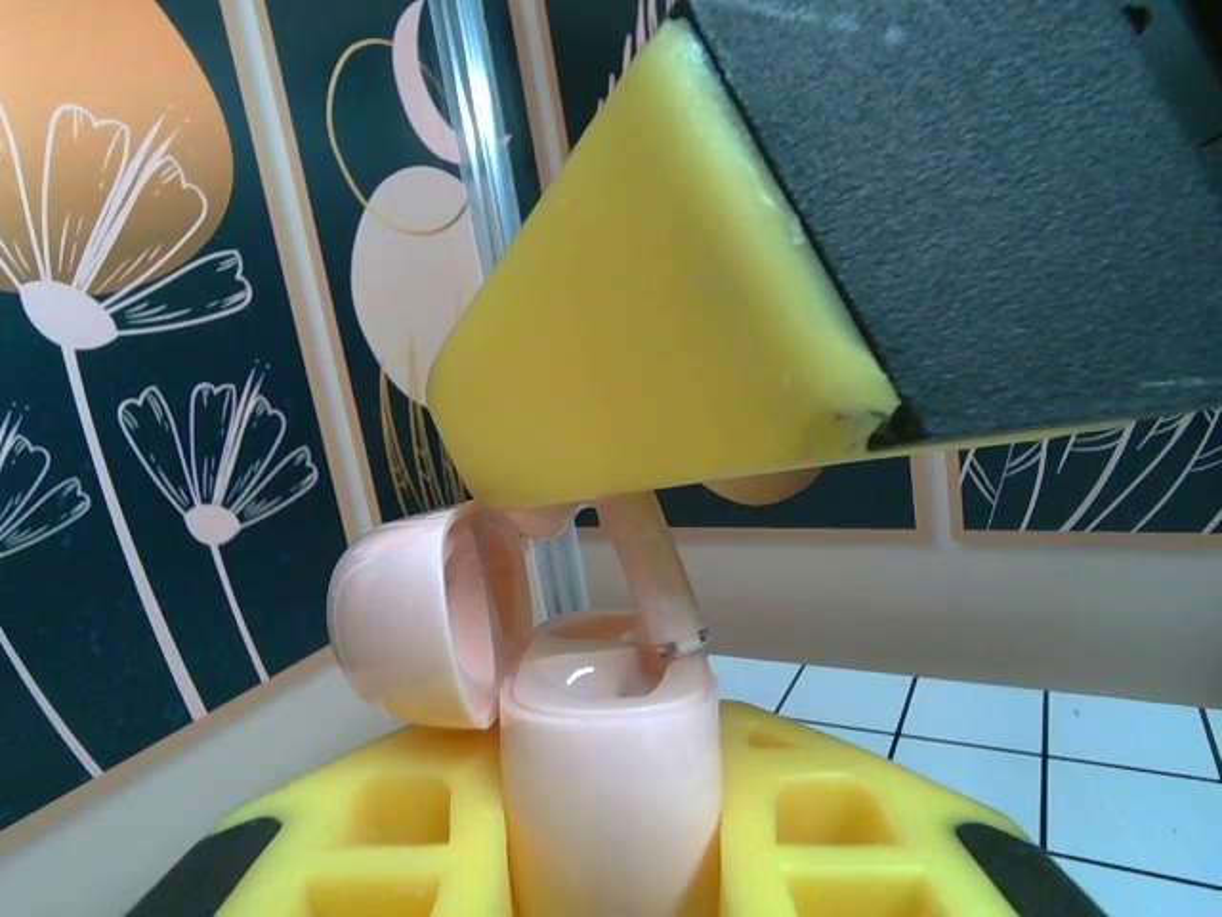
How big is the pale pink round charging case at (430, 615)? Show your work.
Physical span ≈ 2.0 cm
Edges: (430, 514), (430, 725)
Span in the image = 725 - 514 = 211 px
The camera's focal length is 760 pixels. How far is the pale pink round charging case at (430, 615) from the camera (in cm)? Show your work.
Depth = focal length · physical span / span in the image = 760 · 2.0 / 211 = 7.2 cm
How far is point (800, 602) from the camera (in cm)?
78.1
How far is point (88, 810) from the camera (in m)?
0.488
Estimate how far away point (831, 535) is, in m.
0.750
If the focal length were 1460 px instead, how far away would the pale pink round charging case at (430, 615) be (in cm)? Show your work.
Depth = focal length · physical span / span in the image = 1460 · 2.0 / 211 = 13.8 cm
